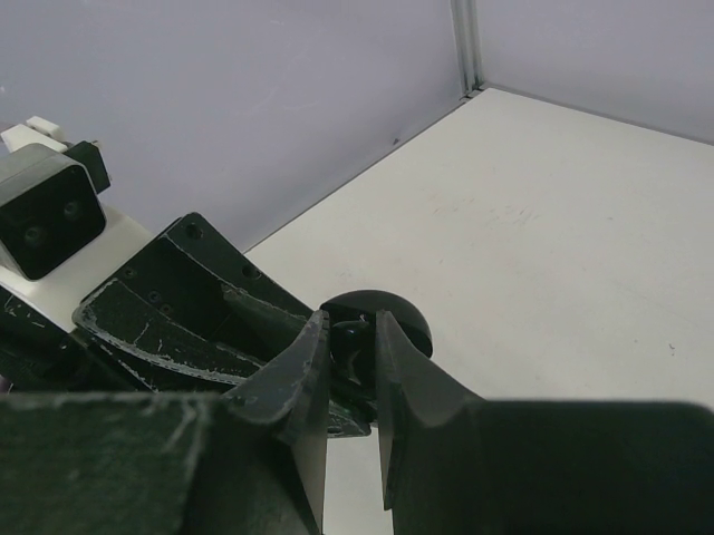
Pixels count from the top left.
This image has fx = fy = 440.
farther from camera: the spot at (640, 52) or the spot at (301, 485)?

the spot at (640, 52)

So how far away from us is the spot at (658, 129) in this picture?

23.9 inches

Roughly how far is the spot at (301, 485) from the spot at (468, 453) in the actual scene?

1.4 inches

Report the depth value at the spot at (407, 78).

30.4 inches

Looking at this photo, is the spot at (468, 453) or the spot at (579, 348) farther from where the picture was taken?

the spot at (579, 348)

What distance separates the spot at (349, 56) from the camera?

27.1 inches

